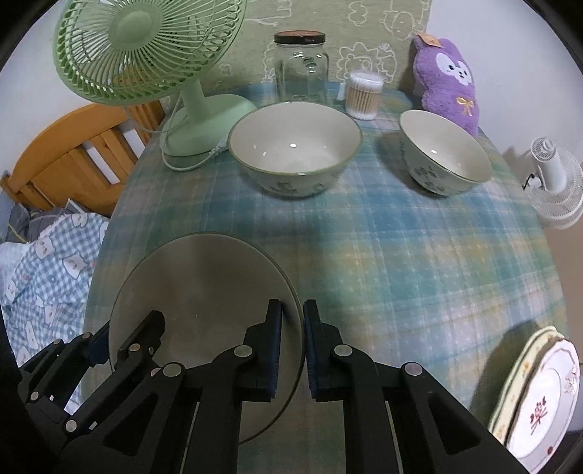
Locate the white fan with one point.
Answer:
(558, 184)

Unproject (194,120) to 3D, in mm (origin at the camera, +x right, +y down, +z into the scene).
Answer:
(-151, -185, 302)

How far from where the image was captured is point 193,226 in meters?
0.230

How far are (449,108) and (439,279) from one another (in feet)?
0.983

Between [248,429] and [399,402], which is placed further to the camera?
[248,429]

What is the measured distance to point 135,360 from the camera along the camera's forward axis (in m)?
0.080

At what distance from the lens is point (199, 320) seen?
15.2 cm

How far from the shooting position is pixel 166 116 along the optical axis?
1.272ft

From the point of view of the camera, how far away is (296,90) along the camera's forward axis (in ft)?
0.906

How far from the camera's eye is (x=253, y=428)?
82mm

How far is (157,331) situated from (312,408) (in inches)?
5.08

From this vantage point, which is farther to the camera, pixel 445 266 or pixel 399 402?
pixel 445 266

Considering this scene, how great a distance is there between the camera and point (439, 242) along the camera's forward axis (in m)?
0.209

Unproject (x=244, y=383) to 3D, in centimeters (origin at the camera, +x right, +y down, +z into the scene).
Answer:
(-1.6, 4.9, 6.4)

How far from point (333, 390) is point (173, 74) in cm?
28.3

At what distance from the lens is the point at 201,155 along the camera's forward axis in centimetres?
28.8

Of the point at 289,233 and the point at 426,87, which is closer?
the point at 289,233

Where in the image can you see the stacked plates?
(543, 398)

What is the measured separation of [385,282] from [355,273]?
0.096 feet
